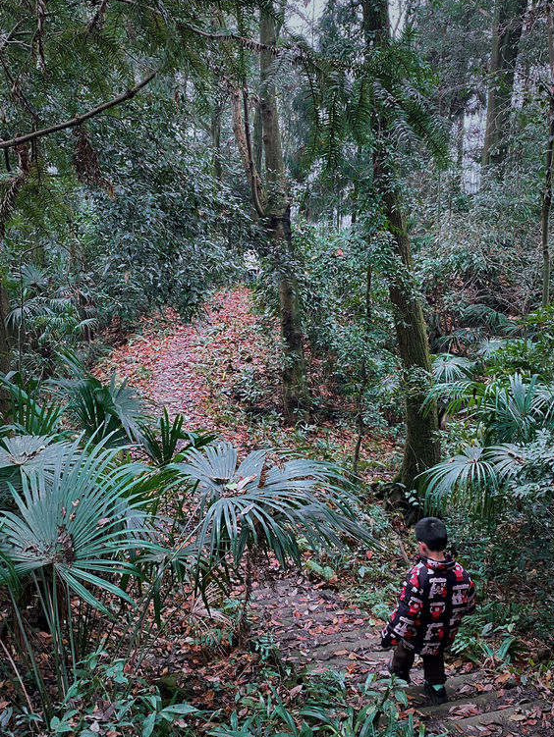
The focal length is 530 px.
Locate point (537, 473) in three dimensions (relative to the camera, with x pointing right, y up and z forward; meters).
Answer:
(1.91, -0.77, 3.89)

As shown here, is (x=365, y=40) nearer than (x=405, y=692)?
No

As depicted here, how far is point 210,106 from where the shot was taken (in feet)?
10.2

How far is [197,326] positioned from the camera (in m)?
12.2

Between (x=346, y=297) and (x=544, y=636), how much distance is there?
5.75 meters

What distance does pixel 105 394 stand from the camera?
3.57 m

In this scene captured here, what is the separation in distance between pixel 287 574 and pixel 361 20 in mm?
5760

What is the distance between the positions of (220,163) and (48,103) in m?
4.94

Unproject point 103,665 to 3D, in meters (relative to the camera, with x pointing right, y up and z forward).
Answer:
(-0.79, -1.35, 2.42)

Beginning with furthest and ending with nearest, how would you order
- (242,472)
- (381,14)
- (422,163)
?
1. (381,14)
2. (422,163)
3. (242,472)

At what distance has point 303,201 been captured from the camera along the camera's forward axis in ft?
26.9

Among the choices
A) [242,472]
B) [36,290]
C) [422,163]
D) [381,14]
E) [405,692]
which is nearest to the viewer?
[242,472]

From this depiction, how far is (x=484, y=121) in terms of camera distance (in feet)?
54.9

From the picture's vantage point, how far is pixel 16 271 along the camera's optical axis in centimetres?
659

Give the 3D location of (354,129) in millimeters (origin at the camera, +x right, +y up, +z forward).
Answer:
(339, 1054, 2361)

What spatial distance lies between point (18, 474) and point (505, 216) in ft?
33.5

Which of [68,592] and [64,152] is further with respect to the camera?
[64,152]

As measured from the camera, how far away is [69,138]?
504 cm

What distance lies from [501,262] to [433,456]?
16.5ft

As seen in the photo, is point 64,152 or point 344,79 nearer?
point 344,79

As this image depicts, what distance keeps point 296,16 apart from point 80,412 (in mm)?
4621

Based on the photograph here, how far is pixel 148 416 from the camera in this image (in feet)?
11.7

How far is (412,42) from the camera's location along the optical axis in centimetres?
253
